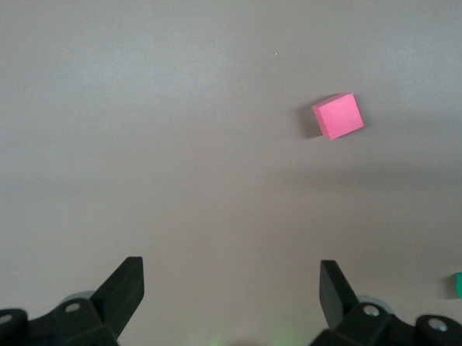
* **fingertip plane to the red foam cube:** 33.9 cm
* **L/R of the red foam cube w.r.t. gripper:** right
